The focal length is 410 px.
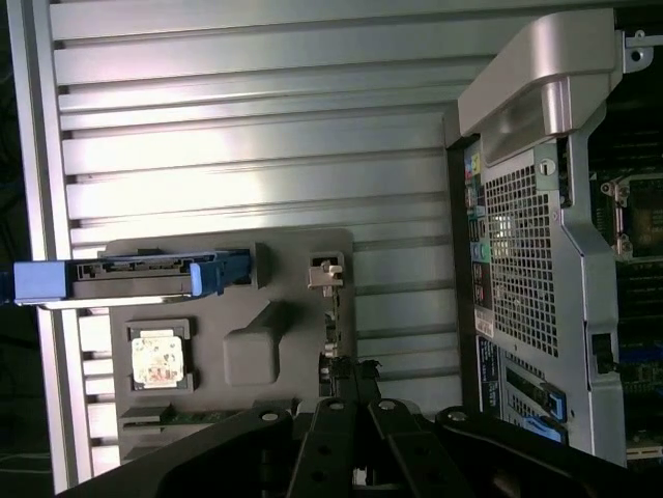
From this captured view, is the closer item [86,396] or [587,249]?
[587,249]

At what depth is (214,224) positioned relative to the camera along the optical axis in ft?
1.188

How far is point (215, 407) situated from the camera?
1.177 feet

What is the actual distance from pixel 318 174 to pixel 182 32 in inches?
6.84

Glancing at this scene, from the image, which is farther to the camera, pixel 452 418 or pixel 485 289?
pixel 485 289

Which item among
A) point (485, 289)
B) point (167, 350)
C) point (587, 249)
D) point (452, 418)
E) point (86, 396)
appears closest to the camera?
point (452, 418)

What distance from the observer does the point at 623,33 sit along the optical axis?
0.194 metres

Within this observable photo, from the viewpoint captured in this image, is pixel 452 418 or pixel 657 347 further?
pixel 657 347

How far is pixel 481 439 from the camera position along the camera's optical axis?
3.69 inches

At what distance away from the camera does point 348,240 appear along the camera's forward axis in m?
0.358

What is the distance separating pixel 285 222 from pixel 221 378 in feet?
0.487

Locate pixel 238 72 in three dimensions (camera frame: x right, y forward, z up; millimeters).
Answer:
(-81, 357, 160)

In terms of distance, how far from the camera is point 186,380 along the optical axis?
1.132ft

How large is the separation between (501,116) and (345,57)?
162mm

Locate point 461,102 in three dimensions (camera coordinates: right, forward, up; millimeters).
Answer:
(97, 299, 112)

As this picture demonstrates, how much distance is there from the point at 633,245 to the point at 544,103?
0.214 metres

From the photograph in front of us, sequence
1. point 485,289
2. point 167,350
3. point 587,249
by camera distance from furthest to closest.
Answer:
1. point 167,350
2. point 485,289
3. point 587,249

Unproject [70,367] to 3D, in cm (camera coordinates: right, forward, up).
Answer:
(-23.4, 36.4, -10.2)

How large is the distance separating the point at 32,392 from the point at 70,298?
134.5cm

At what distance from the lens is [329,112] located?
35.8 centimetres

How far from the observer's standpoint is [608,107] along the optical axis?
1.117 feet

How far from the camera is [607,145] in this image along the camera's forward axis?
342 millimetres

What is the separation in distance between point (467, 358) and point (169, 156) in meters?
0.315
